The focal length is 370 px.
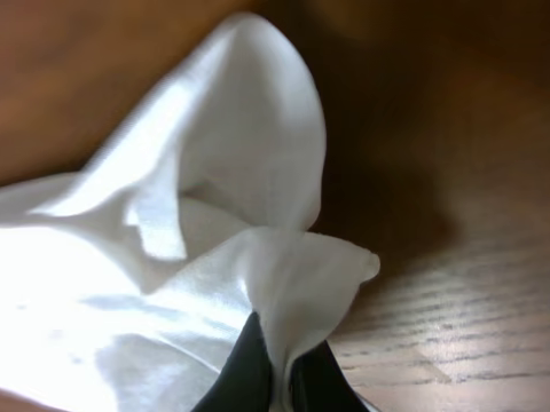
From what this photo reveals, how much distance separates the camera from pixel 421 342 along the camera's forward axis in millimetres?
132

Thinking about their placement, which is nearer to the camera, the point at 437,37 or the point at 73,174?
the point at 437,37

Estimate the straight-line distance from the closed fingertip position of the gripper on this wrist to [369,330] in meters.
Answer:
0.056

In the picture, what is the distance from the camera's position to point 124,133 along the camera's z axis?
5.76 inches

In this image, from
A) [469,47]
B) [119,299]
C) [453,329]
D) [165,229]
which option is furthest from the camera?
[119,299]

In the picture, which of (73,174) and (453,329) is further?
(73,174)

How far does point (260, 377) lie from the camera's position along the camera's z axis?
0.205 feet

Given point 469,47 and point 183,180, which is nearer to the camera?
point 469,47

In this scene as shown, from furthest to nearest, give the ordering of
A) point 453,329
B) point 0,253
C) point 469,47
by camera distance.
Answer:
point 0,253
point 453,329
point 469,47

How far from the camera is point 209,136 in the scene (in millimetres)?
131

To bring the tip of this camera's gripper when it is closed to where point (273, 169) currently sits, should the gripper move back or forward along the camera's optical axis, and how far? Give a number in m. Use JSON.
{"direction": "forward", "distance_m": 0.033}

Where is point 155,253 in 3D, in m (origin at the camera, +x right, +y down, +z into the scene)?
(-0.050, 0.020, 0.155)

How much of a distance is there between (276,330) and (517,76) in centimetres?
8.8

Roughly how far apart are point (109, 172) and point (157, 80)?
45 millimetres

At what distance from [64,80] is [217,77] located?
0.071m

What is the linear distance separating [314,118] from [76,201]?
114 mm

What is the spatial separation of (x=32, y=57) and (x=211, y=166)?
0.296ft

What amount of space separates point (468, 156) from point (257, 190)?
0.068 meters

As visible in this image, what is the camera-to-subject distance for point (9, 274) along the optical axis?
199 millimetres

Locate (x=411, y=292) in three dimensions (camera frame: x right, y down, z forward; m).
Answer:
(0.047, 0.030, 0.126)

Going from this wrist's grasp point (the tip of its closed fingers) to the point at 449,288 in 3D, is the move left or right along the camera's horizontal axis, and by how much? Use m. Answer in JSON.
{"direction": "right", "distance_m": 0.056}

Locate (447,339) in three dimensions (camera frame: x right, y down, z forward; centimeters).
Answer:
(6.0, 4.6, 12.8)

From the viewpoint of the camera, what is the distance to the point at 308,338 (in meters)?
0.077

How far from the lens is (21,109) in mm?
164

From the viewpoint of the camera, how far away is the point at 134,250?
15.9 centimetres

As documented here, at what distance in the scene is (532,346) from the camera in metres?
0.117

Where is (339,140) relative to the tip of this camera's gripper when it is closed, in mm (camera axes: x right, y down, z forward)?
(19, -55, 22)
